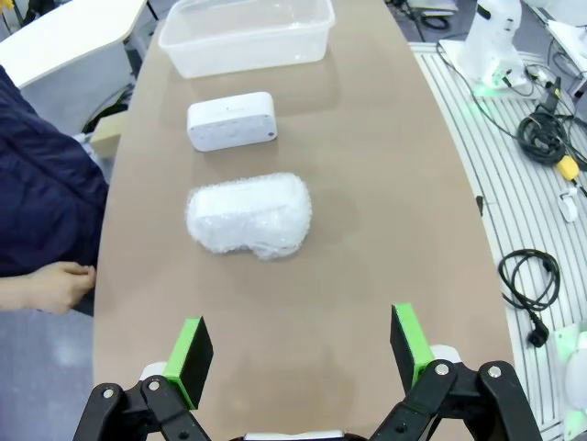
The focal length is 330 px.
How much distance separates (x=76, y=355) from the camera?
1306 millimetres

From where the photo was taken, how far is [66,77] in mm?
2103

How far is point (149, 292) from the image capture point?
1.437 ft

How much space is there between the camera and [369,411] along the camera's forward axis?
1.189 ft

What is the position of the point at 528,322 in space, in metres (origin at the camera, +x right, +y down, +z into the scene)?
(0.441, 0.182, 0.507)

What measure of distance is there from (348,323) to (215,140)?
1.107ft

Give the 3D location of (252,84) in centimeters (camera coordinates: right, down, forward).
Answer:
(-8.3, -26.7, 58.9)

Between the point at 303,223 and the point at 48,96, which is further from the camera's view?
the point at 48,96

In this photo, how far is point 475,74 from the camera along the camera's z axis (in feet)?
2.411

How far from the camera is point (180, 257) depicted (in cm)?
45.7

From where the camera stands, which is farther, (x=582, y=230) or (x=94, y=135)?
(x=94, y=135)

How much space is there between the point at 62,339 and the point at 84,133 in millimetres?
1187

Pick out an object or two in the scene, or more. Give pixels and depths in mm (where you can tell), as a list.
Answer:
- bare white clock (232,120): 469 mm
- bubble-wrapped clock (249,214): 389 mm
- clear plastic tub (179,45)

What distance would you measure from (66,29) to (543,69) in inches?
63.48

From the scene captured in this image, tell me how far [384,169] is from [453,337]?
26.8cm

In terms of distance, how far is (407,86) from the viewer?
0.571 metres

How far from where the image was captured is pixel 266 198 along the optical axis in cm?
39.5

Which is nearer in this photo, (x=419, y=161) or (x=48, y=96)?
(x=419, y=161)
